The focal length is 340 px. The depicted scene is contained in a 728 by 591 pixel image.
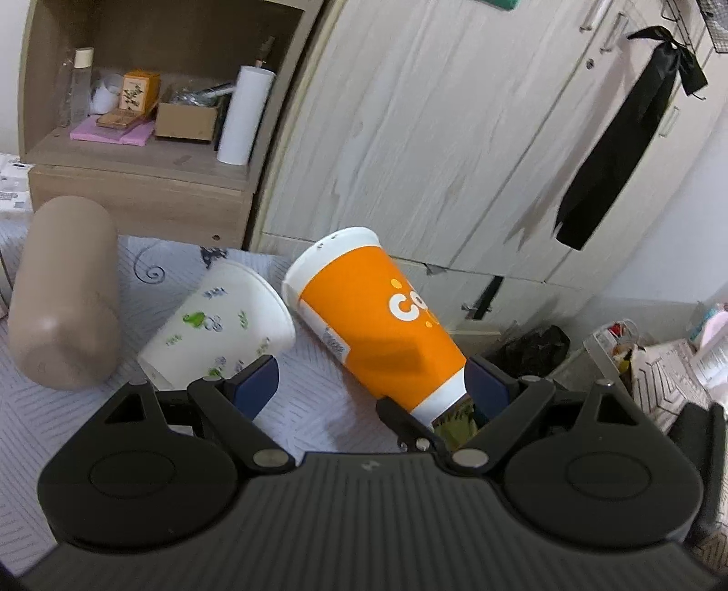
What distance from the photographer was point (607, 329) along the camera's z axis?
734mm

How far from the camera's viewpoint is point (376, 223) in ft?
1.875

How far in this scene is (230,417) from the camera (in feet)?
0.243

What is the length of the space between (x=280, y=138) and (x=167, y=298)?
1.005 ft

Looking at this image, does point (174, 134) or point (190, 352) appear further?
point (174, 134)

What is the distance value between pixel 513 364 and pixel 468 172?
0.728 metres

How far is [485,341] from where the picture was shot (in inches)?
39.25

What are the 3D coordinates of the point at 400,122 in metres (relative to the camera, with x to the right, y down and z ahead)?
(0.046, -0.228, 0.447)

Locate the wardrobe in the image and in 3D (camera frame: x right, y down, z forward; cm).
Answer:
(432, 137), at (9.6, -21.8, 47.2)

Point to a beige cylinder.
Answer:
(64, 291)

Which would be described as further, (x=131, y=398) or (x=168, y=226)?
(x=168, y=226)

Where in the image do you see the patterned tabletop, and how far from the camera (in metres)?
(319, 391), 0.229 metres

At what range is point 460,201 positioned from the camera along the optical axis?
0.577m

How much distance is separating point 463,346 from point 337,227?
1.995ft

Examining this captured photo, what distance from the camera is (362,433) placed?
219 mm

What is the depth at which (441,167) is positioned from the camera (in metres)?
0.516

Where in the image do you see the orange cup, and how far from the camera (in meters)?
(377, 332), 0.210 meters

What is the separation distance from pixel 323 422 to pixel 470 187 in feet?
1.575

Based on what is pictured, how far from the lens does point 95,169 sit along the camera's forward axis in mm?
399

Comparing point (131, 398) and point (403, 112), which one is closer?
point (131, 398)

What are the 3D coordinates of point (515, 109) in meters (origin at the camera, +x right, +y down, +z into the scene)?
(0.236, -0.276, 0.457)
